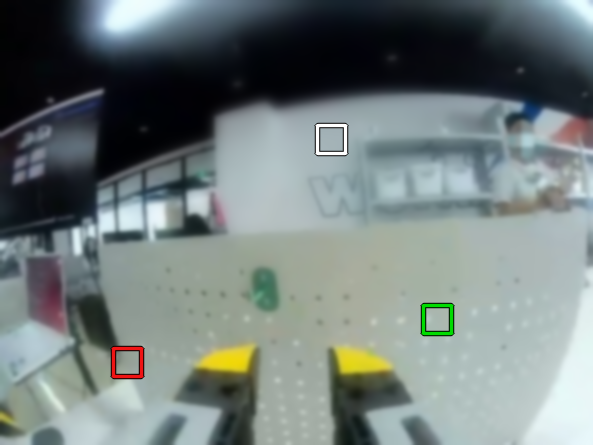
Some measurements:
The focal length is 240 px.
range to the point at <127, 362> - 31 cm
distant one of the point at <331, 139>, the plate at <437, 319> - the point at <331, 139>
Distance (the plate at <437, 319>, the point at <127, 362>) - 49 cm
